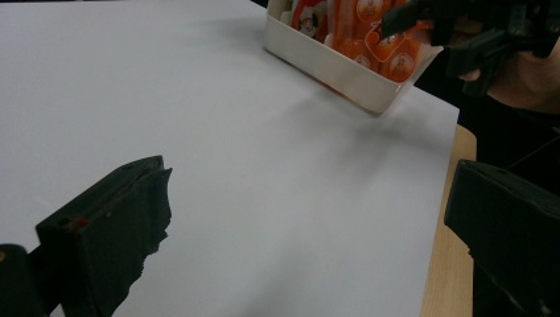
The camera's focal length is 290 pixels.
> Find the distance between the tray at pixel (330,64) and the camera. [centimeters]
It's about 37.9 cm away.
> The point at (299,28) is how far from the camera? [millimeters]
Around 402 mm.
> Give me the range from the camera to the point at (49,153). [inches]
The point at (49,153) sits about 7.6 in away.
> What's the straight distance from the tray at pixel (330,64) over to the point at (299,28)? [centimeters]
Around 7.5 cm, point to point.
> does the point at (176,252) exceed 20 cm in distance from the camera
no
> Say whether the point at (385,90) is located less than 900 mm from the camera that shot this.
yes
